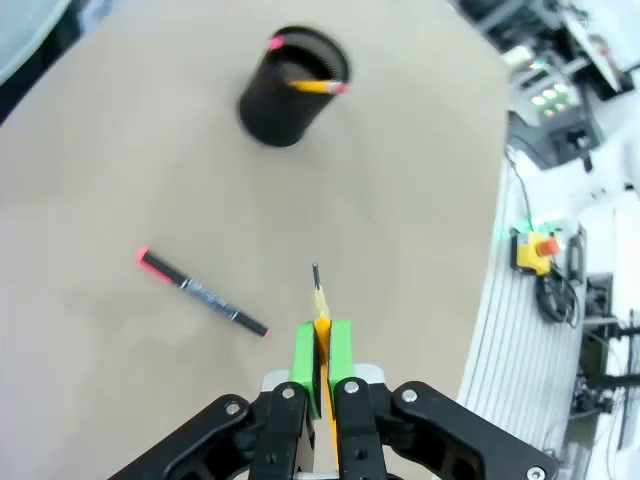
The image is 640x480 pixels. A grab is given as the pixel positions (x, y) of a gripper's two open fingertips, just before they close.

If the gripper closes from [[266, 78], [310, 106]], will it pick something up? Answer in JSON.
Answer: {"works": false, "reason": "too_narrow"}

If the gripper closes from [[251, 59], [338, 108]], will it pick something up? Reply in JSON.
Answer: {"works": true}

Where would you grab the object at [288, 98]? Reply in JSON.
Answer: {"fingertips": [[252, 55], [335, 110]]}

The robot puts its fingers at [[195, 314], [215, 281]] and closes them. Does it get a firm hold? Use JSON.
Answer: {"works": true}

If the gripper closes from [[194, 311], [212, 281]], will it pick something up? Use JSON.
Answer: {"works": true}

